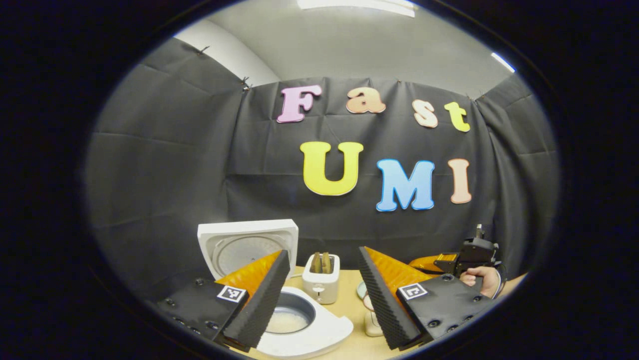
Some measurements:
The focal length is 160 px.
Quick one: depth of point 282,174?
0.877 m
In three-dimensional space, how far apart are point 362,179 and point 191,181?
0.920 m
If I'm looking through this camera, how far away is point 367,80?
0.874 m
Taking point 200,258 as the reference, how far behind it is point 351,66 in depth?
1.124 m
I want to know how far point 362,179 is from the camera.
0.816 m
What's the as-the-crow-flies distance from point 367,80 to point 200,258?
1.669 m
